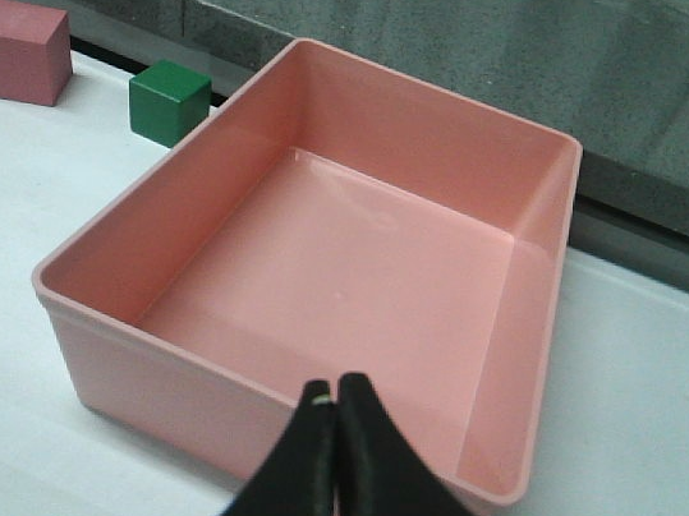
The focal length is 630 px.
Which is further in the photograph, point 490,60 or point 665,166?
point 490,60

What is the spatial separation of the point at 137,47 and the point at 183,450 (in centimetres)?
39.5

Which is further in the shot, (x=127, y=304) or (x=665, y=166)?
(x=665, y=166)

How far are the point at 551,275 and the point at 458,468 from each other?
0.128m

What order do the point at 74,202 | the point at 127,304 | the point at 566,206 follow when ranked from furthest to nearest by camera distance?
the point at 74,202 → the point at 566,206 → the point at 127,304

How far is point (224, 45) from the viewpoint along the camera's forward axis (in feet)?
1.783

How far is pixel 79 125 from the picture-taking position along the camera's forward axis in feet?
1.732

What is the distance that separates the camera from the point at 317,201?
0.523 metres

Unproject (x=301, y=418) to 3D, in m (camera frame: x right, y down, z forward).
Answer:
(-0.007, 0.024, 0.096)

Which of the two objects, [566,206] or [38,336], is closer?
[38,336]

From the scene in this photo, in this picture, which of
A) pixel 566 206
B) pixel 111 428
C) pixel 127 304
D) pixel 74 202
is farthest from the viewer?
pixel 74 202

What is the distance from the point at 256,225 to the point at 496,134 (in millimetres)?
202

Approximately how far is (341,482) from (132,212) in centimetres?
28.4

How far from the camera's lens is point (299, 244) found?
1.583 ft

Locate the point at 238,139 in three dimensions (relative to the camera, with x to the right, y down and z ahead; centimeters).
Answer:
(-7.6, -8.5, 45.0)

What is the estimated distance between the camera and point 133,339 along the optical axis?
0.280 meters

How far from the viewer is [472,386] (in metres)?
0.425

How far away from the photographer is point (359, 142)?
0.544 meters

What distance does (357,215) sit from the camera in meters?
0.523

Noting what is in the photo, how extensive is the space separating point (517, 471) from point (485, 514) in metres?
0.023

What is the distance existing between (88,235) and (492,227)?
13.76 inches

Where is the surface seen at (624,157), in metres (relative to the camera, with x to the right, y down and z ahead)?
(0.221, -0.079, 0.504)

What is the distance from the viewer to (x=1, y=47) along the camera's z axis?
498 mm
